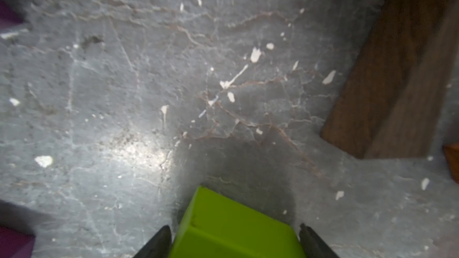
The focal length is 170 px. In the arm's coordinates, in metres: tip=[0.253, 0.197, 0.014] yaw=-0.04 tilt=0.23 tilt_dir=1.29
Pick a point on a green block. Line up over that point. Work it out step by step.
Green block: at (236, 248)
Where the gripper would land: (240, 233)
Gap right in the image ≈ -0.003 m
Gap up in the image ≈ 0.015 m, after correcting for the viewing angle (in raw pixels, the point is below the landing spot)
Image right, in the arm's axes = (cos(yaw), sin(yaw)) = (cos(-0.04), sin(-0.04)) = (0.999, -0.040)
Image up, in the arm's axes = (-sin(yaw), cos(yaw)) = (0.040, 0.999)
Move = gap right × image right + gap up × image up = -0.003 × (0.999, -0.040) + 0.015 × (0.040, 0.999) = (-0.002, 0.015) m
Target = tip + move = (0.253, 0.197) + (-0.002, 0.015) = (0.251, 0.212) m
Length of the move = √((-0.002)² + 0.015²) = 0.015 m
Lined up before the move (within 0.02 m)? 0.015 < 0.02, so yes
